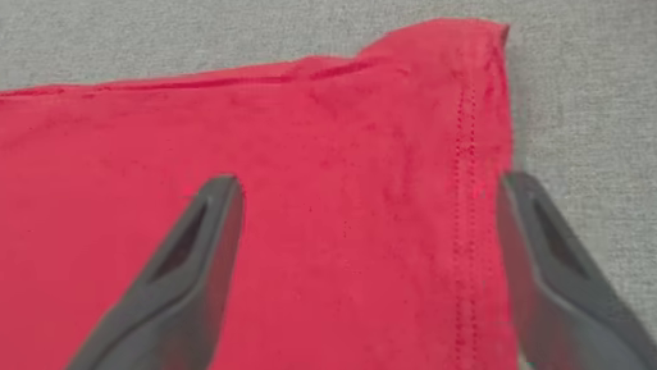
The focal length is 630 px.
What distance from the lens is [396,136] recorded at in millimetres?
216

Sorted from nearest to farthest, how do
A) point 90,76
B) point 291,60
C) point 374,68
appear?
point 374,68 → point 291,60 → point 90,76

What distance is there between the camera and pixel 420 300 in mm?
190

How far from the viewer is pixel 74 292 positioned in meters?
0.234

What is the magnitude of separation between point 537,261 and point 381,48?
15.9cm

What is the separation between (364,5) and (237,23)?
5.9 cm

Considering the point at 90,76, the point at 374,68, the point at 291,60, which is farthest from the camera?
the point at 90,76

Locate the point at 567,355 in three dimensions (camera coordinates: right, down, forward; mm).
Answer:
(29, 21, 77)

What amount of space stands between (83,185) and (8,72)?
10.2cm

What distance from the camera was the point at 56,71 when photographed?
1.002 feet

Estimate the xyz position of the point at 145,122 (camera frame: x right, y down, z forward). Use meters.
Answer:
(-0.076, -0.026, 0.264)

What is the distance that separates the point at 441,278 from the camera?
0.622 ft

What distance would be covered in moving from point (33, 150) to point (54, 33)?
78 millimetres

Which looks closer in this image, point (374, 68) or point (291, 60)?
point (374, 68)

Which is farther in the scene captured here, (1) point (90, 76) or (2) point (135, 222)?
(1) point (90, 76)

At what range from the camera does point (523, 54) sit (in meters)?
0.223

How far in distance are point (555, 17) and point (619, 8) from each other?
0.074 ft

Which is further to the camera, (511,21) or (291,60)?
(291,60)

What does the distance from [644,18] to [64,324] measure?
0.760 ft

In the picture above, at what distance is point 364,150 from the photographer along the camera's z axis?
8.65 inches

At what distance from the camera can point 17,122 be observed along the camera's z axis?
293 mm

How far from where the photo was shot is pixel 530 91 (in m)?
0.214

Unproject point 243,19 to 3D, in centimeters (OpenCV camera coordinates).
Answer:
(-3.8, -7.5, 28.2)
